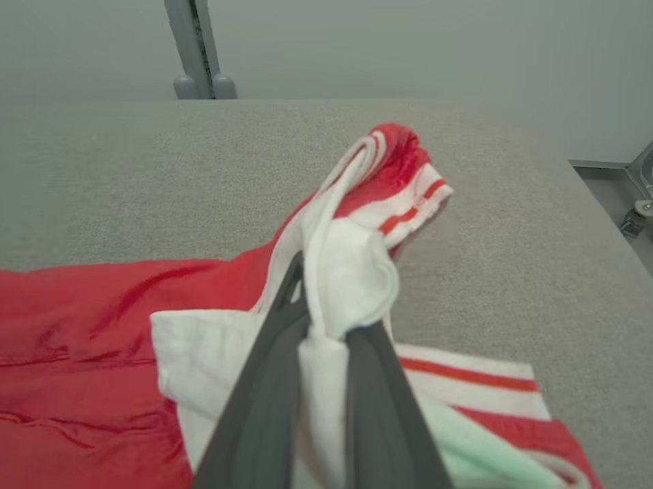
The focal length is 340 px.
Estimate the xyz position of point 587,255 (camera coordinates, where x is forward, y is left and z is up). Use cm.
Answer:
(25.2, -20.1, -0.9)

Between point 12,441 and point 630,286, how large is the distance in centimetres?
39.1

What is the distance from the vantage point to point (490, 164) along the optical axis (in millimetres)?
306

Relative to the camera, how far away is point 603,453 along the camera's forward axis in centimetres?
17.4

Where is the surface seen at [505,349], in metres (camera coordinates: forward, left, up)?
(0.205, -0.111, -0.065)

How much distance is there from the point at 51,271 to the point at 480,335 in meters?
0.274

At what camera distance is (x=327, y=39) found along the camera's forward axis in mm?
558

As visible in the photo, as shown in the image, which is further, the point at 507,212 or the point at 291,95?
the point at 291,95

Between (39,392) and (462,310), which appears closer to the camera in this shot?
(39,392)

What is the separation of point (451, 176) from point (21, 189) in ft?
1.171

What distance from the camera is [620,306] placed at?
0.749 ft

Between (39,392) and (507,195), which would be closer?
(39,392)

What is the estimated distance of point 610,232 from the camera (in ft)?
0.884

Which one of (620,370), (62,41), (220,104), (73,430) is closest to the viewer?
(73,430)

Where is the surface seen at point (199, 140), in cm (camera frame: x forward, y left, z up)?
(30.5, 11.7, 9.6)

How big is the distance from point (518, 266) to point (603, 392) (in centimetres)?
9.1

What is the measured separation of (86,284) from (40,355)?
0.141ft

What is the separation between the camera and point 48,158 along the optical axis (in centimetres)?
28.2

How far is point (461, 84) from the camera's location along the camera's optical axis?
63.0cm

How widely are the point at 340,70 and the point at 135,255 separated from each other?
20.57 inches

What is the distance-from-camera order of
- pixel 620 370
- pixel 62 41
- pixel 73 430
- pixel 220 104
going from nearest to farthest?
pixel 73 430 → pixel 620 370 → pixel 220 104 → pixel 62 41

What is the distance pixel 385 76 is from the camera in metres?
0.613

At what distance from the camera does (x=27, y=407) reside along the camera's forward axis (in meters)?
0.161
